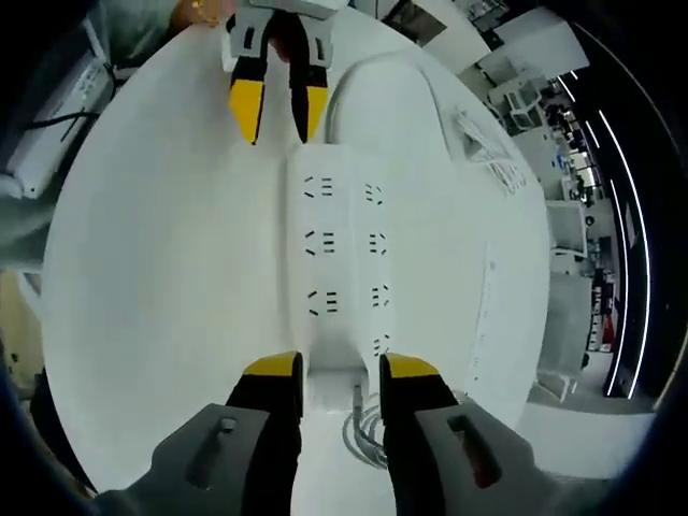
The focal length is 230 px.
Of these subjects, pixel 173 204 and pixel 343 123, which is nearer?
pixel 173 204

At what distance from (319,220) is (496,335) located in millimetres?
390

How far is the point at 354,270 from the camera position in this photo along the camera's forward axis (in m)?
0.177

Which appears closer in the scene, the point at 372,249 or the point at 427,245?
the point at 372,249

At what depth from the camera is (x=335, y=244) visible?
171 mm

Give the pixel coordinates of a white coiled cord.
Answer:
(366, 435)

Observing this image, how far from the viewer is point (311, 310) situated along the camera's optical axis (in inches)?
6.51

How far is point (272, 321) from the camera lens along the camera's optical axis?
177 millimetres

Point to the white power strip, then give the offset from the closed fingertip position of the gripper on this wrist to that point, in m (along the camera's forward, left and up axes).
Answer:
[342, 258], offset (0.045, 0.012, 0.055)

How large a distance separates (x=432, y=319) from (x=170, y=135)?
348 millimetres

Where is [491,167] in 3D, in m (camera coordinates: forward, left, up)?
(0.362, -0.302, 0.184)

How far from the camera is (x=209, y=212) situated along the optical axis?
0.159 m

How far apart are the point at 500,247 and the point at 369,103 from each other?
1.113ft

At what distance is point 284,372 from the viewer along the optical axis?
0.084m

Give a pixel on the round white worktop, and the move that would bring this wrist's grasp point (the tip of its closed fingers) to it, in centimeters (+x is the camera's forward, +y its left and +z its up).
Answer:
[151, 280], offset (0.5, 16.4, 3.8)

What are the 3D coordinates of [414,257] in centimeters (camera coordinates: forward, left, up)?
(24.9, -8.1, 0.0)

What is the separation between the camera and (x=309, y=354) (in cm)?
16.6

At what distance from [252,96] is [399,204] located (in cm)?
18.6

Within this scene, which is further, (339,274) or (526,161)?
(526,161)

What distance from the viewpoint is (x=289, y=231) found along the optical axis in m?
0.174
